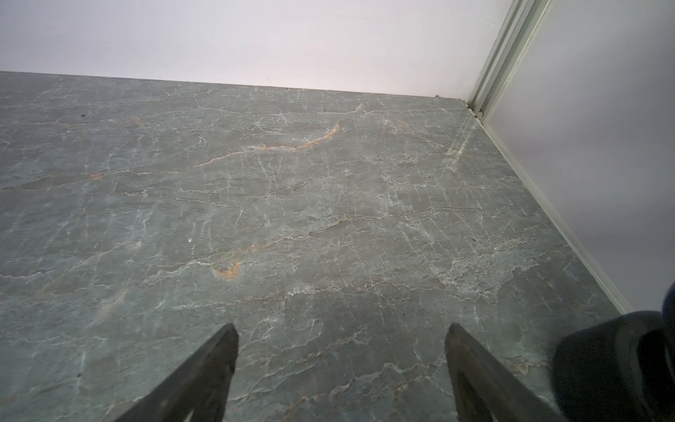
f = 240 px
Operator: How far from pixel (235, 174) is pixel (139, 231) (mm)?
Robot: 94 millimeters.
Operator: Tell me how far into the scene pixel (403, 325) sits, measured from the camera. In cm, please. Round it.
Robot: 17 centimeters.
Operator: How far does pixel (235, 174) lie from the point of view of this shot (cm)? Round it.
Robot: 25 centimeters.
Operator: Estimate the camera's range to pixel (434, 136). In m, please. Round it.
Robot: 0.32 meters.
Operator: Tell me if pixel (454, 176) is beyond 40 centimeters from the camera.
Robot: No.
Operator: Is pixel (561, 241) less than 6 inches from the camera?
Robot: No.
